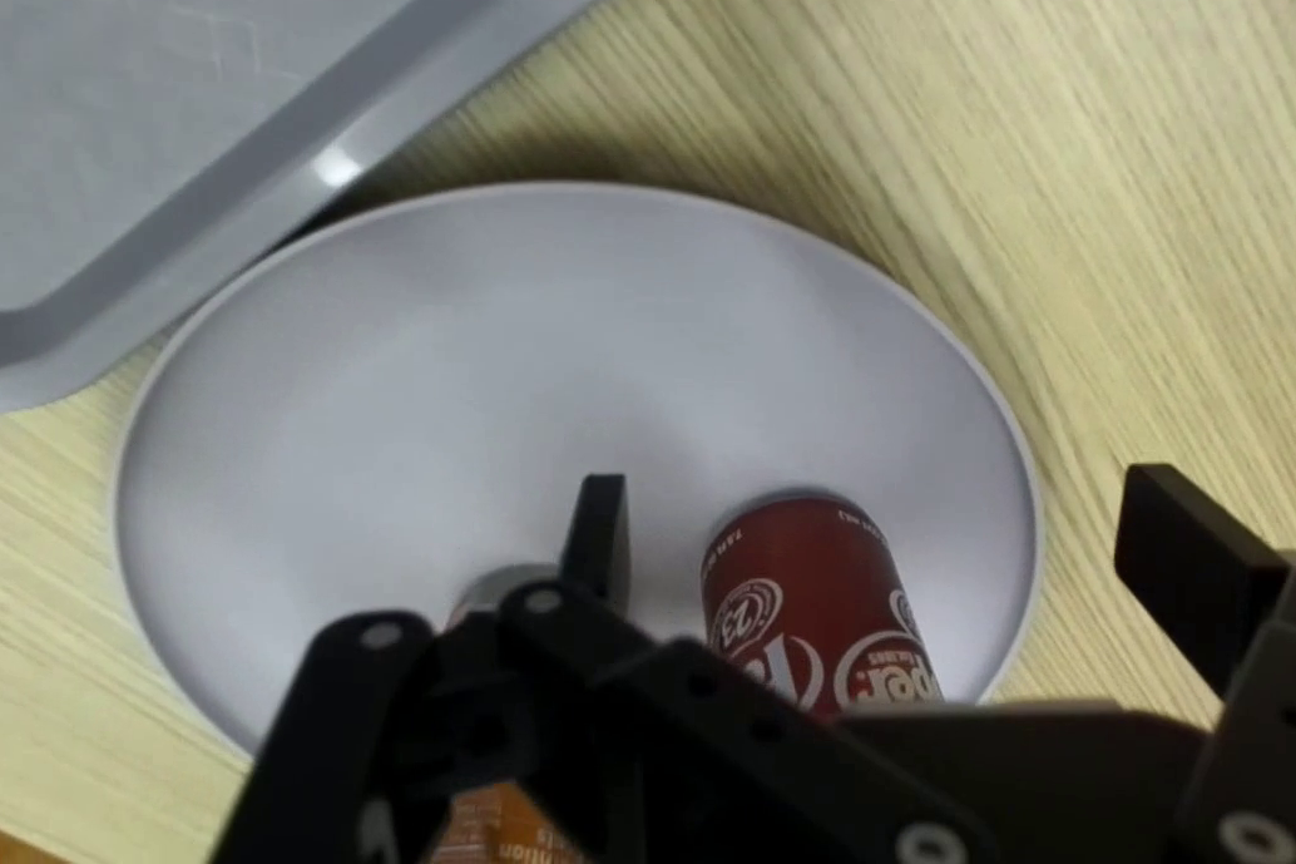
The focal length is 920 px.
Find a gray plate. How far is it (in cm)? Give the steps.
Location: (513, 339)
Edges: (117, 485), (1015, 423)
Size in the image = sqrt((1015 - 117)^2 + (485 - 423)^2) = 900 px
Actual size ≈ 23.5 cm
Distance from the camera = focal length * actual size / size in the image = 920 * 23.5 / 900 = 24.0 cm
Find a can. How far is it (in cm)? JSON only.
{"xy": [802, 596], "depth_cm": 22.9}
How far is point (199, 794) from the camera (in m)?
0.34
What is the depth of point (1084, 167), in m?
0.22
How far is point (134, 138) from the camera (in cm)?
20.5
